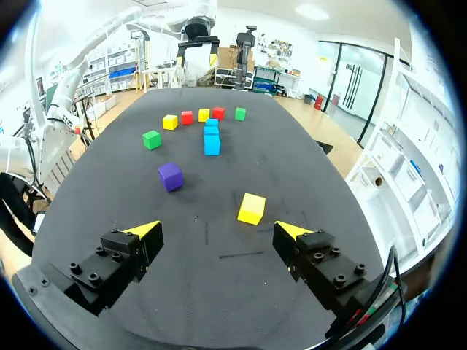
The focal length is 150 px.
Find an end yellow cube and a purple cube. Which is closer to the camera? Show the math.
End yellow cube: at (203, 114), depth ≈ 41.8 cm
Purple cube: at (171, 175), depth ≈ 22.3 cm
Depths: 22.3 < 41.8
Closer: purple cube
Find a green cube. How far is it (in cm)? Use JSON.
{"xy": [151, 138], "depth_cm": 29.7}
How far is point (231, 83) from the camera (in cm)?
327.8
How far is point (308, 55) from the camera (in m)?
3.289
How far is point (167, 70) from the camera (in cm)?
174.4
